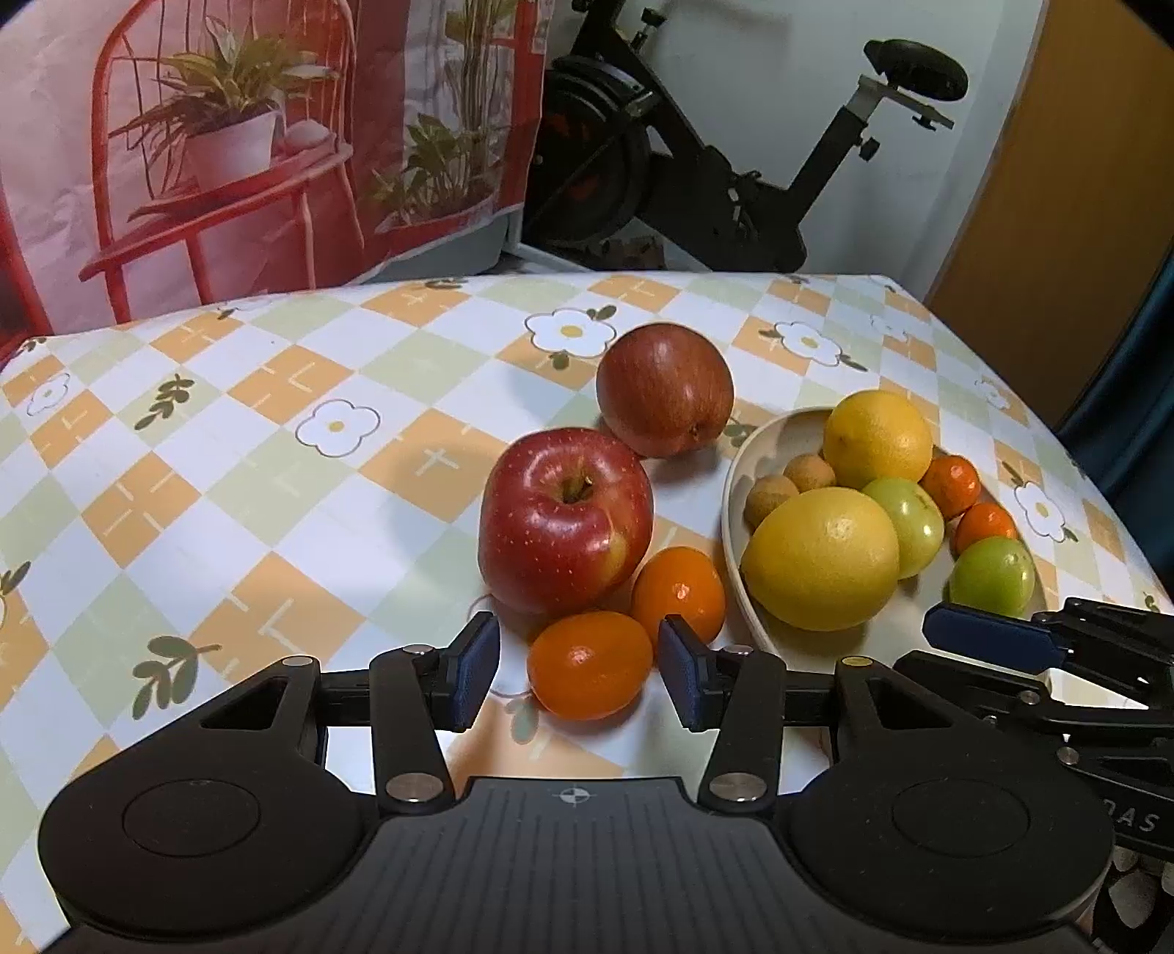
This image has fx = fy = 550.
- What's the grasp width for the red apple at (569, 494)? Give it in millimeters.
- 57mm, roughly.
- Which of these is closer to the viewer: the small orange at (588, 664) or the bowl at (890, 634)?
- The small orange is the nearer one.
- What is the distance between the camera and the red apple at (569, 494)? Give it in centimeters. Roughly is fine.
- The red apple at (569, 494) sits about 18cm away.
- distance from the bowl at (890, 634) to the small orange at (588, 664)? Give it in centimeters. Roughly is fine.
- That's roughly 15cm.
